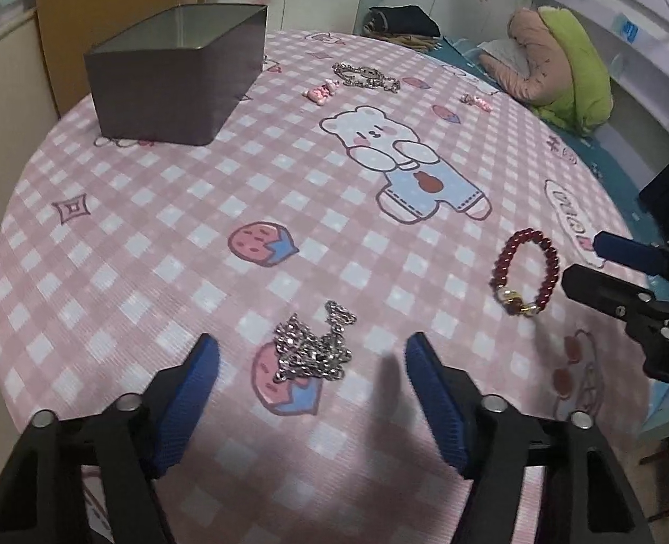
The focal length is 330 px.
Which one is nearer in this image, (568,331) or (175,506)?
(175,506)

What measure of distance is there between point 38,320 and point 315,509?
144 mm

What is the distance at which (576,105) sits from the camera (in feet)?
3.397

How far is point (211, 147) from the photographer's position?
18.8 cm

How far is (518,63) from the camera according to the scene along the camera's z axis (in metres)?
1.149

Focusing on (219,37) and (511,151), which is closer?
(219,37)

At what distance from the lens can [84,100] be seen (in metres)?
0.204

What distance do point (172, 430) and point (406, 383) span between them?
0.093m

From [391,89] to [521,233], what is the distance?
7.45 inches

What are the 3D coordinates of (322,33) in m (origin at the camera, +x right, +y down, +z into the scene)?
(-0.013, -0.331, 0.367)

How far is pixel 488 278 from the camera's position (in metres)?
0.169

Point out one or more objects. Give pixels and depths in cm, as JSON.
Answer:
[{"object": "tablecloth", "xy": [187, 239], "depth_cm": 14.7}]

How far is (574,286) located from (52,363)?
9.71 inches

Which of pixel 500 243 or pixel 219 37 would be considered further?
pixel 500 243

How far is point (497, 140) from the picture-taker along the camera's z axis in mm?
271

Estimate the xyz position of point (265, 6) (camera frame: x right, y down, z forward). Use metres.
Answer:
(-0.056, -0.227, 0.208)

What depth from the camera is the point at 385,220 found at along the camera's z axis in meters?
0.178

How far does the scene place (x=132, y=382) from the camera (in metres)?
0.105
